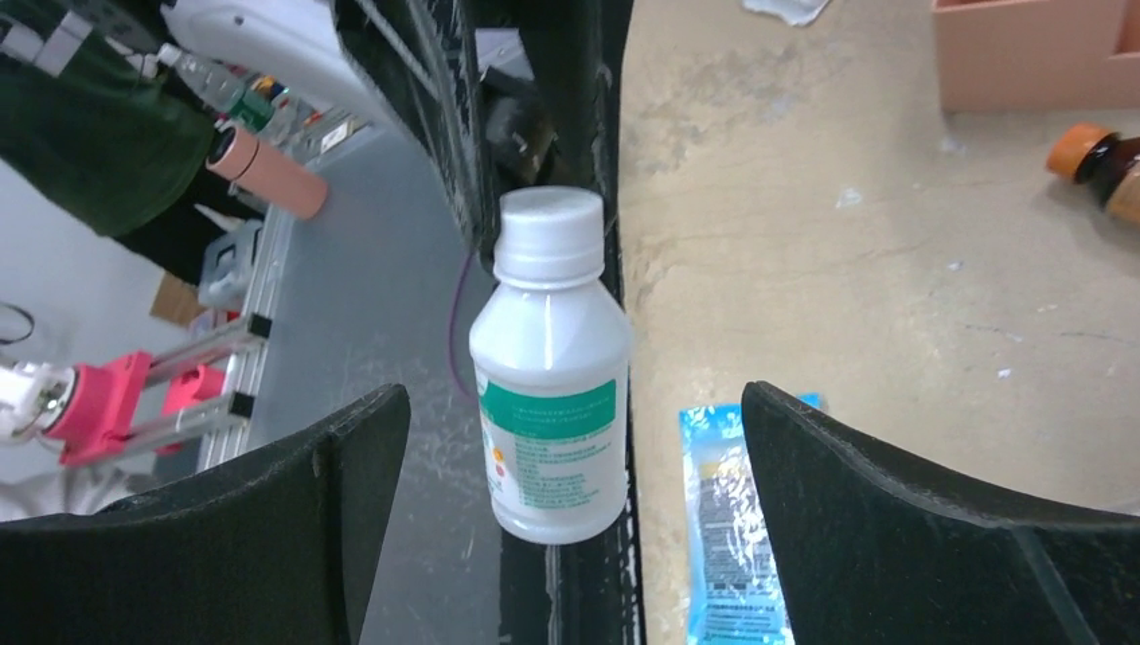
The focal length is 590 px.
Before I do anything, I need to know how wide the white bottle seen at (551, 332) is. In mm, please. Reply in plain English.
The white bottle seen at (551, 332) is approximately 41 millimetres in width.

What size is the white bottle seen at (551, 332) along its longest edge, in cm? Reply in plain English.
The maximum extent of the white bottle seen at (551, 332) is roughly 10.3 centimetres.

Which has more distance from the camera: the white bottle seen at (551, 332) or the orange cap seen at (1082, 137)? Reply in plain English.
Of the orange cap seen at (1082, 137) and the white bottle seen at (551, 332), the more distant from the viewpoint is the orange cap.

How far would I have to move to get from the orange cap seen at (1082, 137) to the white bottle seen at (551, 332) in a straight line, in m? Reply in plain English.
The orange cap seen at (1082, 137) and the white bottle seen at (551, 332) are 0.335 metres apart.

